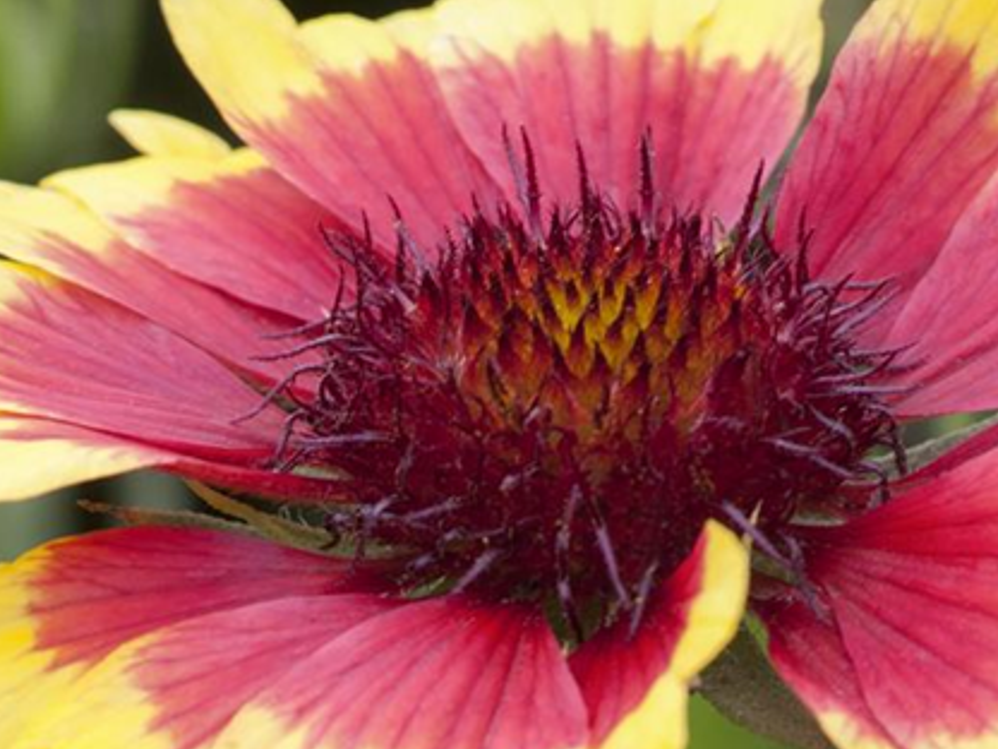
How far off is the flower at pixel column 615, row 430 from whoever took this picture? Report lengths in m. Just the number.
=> 0.208
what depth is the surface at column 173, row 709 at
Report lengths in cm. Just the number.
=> 19.5
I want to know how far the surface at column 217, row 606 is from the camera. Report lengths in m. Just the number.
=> 0.205
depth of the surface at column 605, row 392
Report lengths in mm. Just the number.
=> 210
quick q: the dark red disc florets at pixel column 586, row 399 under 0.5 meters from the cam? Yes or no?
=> Yes.
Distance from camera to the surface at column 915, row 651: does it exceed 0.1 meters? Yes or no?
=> Yes.
